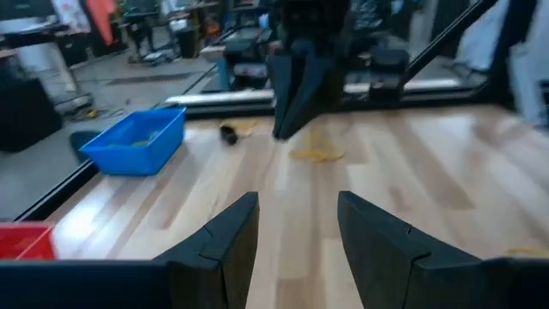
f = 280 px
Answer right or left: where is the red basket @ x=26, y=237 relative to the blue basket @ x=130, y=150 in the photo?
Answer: Left.
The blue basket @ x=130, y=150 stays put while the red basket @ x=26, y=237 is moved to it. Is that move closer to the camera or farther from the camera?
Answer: Farther.
